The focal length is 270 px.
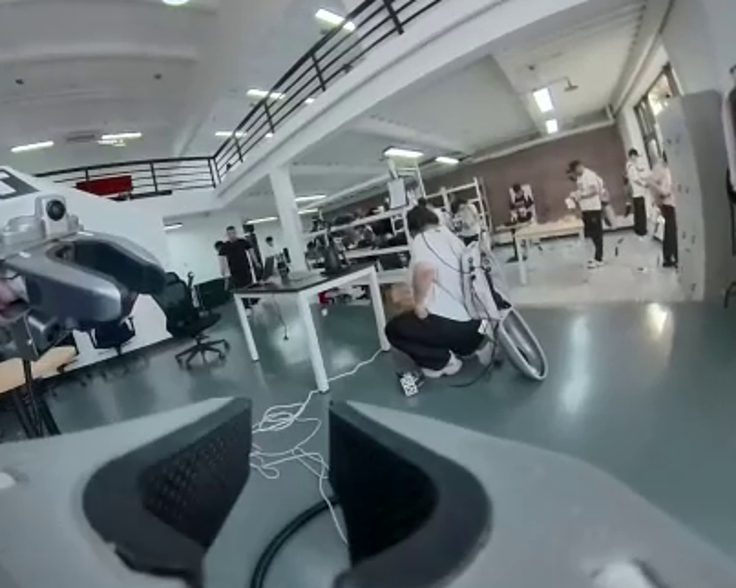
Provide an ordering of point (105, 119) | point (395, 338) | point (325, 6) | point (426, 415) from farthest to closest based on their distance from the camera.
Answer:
1. point (105, 119)
2. point (325, 6)
3. point (395, 338)
4. point (426, 415)

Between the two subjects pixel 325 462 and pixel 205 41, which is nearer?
pixel 325 462

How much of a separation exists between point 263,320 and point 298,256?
1141mm

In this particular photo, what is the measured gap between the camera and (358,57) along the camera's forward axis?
2.606 m

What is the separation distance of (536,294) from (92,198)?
614.6cm

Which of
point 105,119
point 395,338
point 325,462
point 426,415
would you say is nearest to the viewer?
point 325,462

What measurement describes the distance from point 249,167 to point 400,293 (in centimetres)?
325.6

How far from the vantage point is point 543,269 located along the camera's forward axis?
4.446 m

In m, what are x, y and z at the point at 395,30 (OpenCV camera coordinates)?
(0.476, -2.756, 2.250)

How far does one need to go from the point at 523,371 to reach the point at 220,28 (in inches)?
264.19

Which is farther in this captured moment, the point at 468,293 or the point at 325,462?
the point at 468,293

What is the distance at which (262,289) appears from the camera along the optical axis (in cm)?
205.0

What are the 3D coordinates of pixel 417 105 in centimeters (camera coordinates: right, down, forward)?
(82.4, -261.8, 346.7)

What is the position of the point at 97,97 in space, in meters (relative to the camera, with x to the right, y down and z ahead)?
(-5.721, -4.345, 3.235)

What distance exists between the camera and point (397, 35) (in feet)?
7.493

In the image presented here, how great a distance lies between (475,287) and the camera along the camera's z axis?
154.7 centimetres

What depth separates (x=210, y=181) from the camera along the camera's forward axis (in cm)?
524.9

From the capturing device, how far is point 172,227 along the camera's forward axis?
5056 mm

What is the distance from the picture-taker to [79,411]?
156.1 cm

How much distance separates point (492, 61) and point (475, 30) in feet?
3.889

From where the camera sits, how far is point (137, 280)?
160 mm

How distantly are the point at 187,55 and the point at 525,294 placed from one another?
7.380 meters

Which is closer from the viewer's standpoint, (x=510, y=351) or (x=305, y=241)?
(x=510, y=351)
